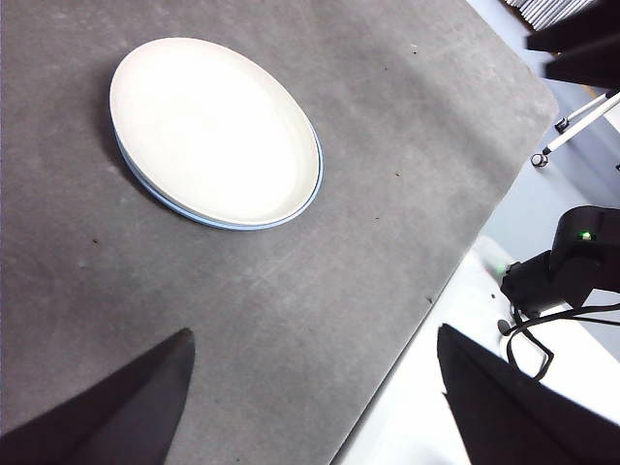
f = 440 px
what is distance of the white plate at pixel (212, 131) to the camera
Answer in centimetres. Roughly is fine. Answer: Along the camera's viewing axis, the white plate at pixel (212, 131) is 44 centimetres out.
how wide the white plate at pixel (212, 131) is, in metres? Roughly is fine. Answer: The width of the white plate at pixel (212, 131) is 0.21 metres.
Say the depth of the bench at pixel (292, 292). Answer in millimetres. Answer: The z-distance from the camera to the bench at pixel (292, 292) is 405 millimetres.
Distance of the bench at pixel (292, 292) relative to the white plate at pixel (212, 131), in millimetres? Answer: The segment joining the white plate at pixel (212, 131) and the bench at pixel (292, 292) has a length of 180 millimetres.
